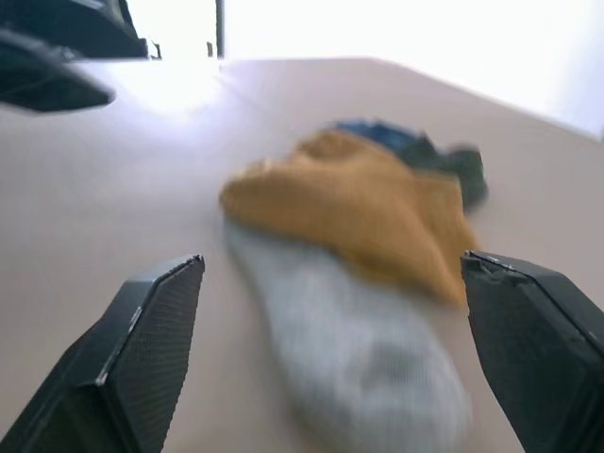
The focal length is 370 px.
How far into the scene is pixel x=275, y=259, counting from the camera? Round it. Tell me briefly. Approximately 21 cm.
How far into the scene is pixel x=341, y=429, counting from the camera? Round it. Tell me briefly. Approximately 13 cm.
How far into the scene is pixel x=553, y=284, counting from the camera? Round it. Tell me briefly. Approximately 7 cm.
